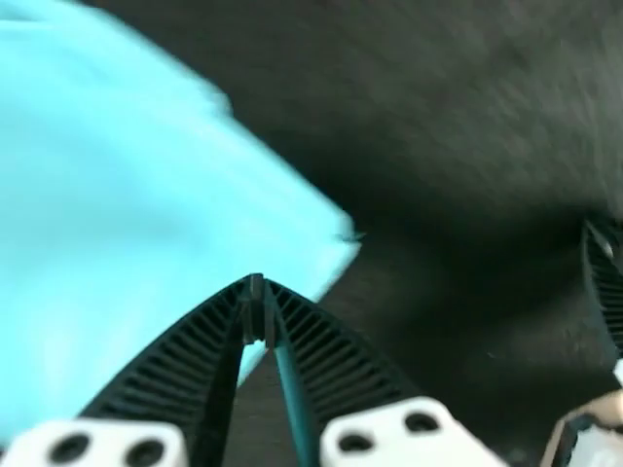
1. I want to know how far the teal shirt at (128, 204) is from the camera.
178 millimeters
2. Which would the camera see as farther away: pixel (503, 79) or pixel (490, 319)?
pixel (490, 319)
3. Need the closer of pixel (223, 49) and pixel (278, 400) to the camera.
pixel (223, 49)
